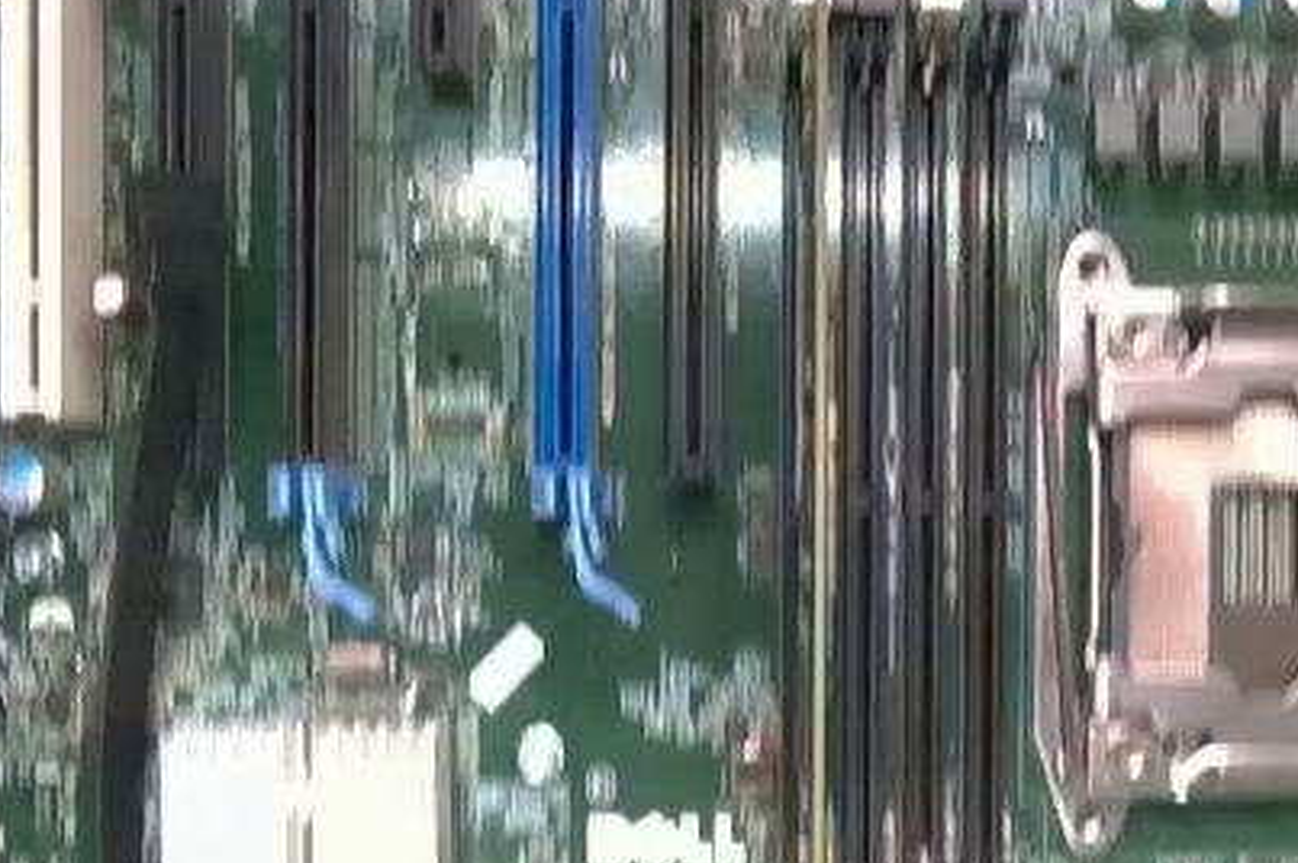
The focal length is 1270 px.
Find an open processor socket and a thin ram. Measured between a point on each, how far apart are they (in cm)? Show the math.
Open processor socket: pixel (1254, 542), depth ~ 21.5 cm
Thin ram: pixel (806, 410), depth ~ 21.3 cm
Difference across the image ~ 7.9 cm
Depth difference = 21.5 - 21.3 = 0.2 cm
Straight-line distance = sqrt(difference across the image**2 + depth difference**2) = sqrt(7.9**2 + 0.2**2) = 7.9 cm
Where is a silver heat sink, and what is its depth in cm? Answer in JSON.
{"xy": [301, 848], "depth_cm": 20.3}
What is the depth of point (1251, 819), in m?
0.219
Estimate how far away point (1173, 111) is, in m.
0.211
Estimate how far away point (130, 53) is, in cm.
20.8
